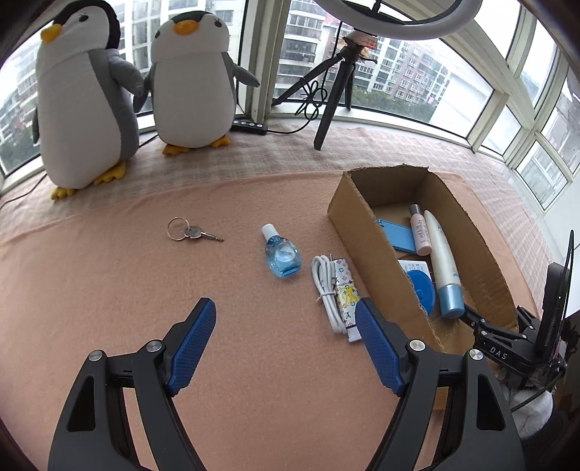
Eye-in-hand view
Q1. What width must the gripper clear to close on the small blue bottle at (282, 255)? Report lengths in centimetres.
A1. 2.7 cm

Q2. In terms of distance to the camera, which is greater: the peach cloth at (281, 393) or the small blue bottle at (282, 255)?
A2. the small blue bottle

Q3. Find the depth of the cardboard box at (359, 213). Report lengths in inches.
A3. 7.6 in

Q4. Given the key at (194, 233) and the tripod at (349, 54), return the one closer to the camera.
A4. the key

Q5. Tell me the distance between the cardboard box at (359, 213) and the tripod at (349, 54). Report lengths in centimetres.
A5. 27.6 cm

